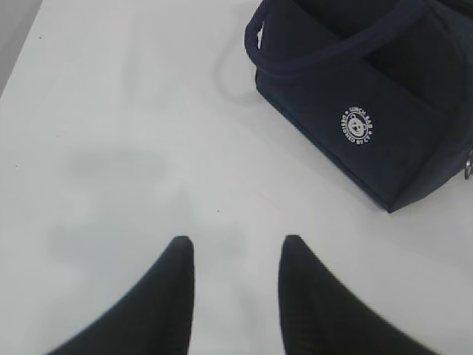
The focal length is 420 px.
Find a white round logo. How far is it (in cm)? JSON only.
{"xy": [357, 126], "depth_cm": 37.1}
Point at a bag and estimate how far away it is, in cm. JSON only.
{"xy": [376, 58], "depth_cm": 32.1}
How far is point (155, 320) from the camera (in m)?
0.08
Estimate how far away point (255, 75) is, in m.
0.51
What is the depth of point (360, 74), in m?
0.34
